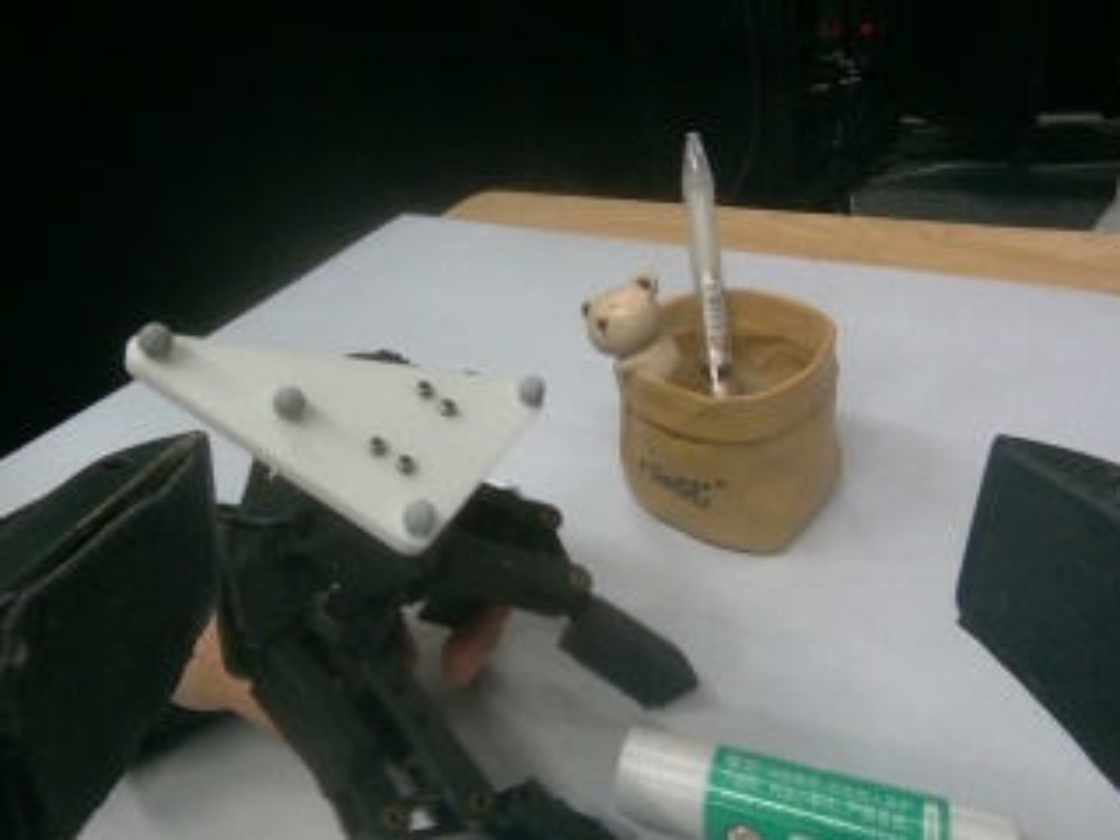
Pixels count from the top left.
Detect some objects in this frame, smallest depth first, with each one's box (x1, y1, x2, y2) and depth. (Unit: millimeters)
brown bear pen holder: [620, 290, 844, 553]; 263 mm
white pen: [682, 133, 735, 399]; 292 mm

